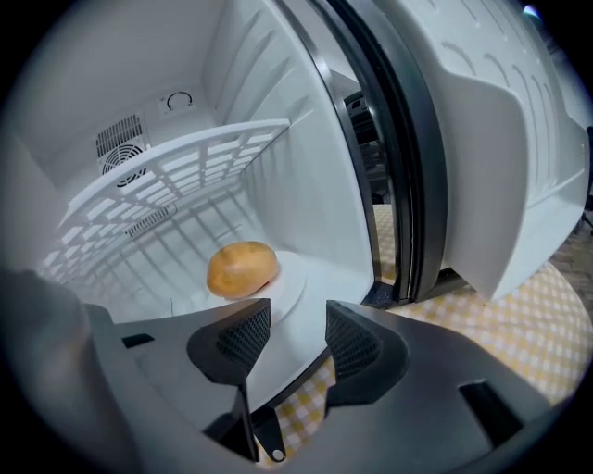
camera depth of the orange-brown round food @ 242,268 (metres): 0.16
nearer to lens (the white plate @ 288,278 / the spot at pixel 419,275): spot at pixel 419,275
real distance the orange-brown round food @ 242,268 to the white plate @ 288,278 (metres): 0.06
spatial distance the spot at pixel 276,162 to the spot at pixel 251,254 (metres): 0.11
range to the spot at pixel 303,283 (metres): 0.17
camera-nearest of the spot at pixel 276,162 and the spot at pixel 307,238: spot at pixel 276,162
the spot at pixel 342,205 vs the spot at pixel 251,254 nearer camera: spot at pixel 342,205
